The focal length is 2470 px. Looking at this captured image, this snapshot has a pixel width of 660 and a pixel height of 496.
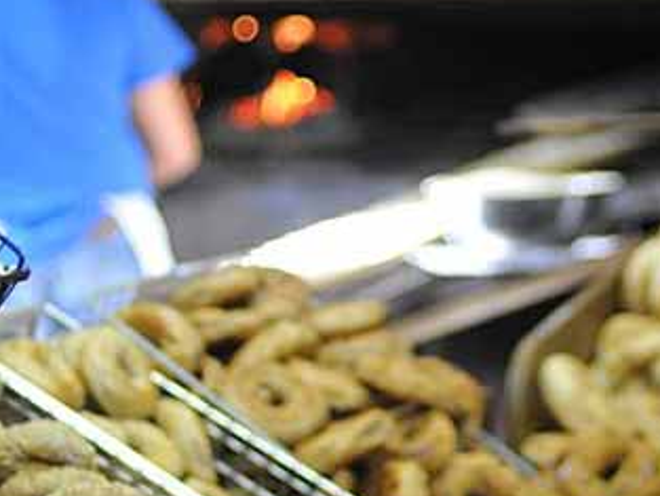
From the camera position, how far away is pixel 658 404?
4.31 meters

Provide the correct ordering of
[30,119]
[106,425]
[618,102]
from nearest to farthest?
[106,425]
[30,119]
[618,102]

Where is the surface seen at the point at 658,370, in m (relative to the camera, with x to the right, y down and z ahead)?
(0.59, 0.22, 4.39)

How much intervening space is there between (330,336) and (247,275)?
0.17 meters

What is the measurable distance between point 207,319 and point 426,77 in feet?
12.5

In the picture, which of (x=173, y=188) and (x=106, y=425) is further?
(x=173, y=188)

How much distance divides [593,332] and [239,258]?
2.26 feet

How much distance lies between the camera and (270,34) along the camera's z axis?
7347 mm

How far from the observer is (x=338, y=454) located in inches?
137

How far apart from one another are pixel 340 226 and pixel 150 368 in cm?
183

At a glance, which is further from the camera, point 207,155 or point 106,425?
point 207,155

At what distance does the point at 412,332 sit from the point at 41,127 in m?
1.08

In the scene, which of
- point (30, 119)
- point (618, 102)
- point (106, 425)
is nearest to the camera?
point (106, 425)

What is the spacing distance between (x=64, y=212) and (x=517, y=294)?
37.7 inches

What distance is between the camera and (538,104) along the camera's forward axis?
23.5ft

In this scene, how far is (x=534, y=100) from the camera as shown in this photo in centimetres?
757

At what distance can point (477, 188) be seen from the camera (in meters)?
5.67

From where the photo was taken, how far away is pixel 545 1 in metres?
6.87

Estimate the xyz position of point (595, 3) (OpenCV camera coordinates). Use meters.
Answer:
(0.75, -0.69, 6.96)

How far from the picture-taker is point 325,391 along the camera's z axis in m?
3.59

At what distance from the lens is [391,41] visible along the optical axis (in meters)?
7.37

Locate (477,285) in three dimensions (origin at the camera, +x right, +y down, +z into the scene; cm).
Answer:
(31, 8, 515)

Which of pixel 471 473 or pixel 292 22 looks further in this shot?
pixel 292 22
